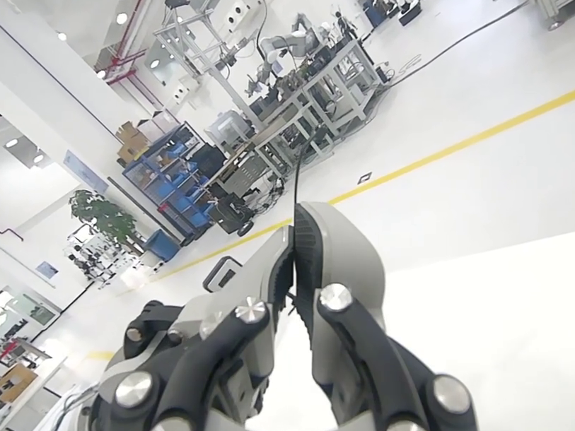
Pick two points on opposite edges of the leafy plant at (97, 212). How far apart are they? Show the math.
Real size ≈ 132.7 cm
Endpoints: (71, 195), (141, 240)
Size in pixels = √((141 − 71)² + (240 − 195)²) = 83 px
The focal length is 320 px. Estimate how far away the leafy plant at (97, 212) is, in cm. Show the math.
Depth = focal length × real size / size in pixels = 320 × 132.7 / 83 = 511.6 cm
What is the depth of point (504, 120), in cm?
191.1
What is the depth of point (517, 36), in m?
2.675
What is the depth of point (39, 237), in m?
5.927
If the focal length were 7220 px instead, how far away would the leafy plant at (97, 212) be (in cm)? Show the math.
Depth = focal length × real size / size in pixels = 7220 × 132.7 / 83 = 11543.3 cm
